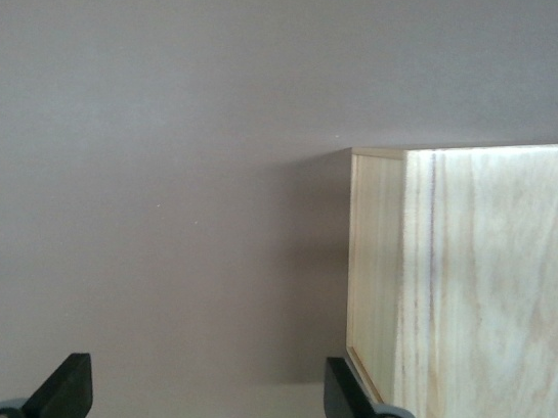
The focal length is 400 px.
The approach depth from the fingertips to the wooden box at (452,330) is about 11 in.
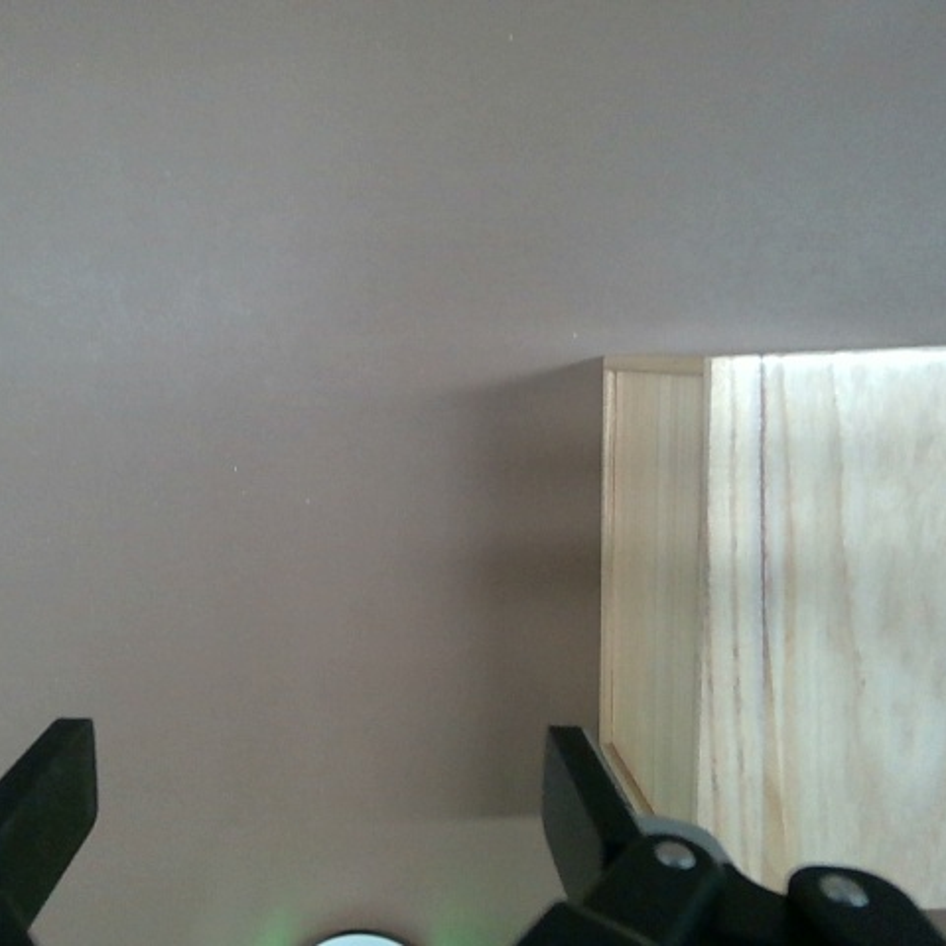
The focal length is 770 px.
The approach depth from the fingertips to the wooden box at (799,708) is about 11 in.
